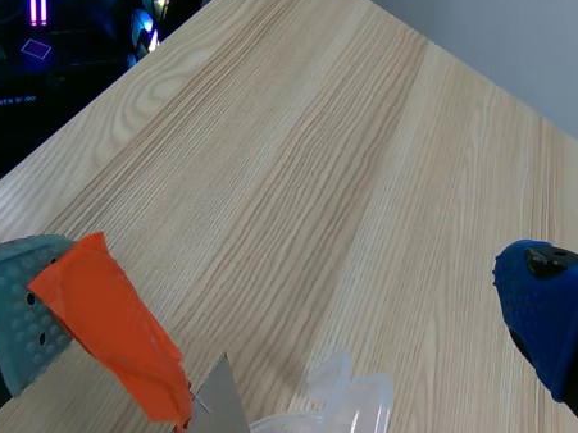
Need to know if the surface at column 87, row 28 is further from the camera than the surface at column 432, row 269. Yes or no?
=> yes
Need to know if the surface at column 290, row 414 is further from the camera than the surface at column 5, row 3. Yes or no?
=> no
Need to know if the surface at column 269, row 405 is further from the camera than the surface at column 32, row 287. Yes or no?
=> yes
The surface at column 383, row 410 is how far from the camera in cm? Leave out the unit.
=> 29.7
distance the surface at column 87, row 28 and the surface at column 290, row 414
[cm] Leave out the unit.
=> 102.6
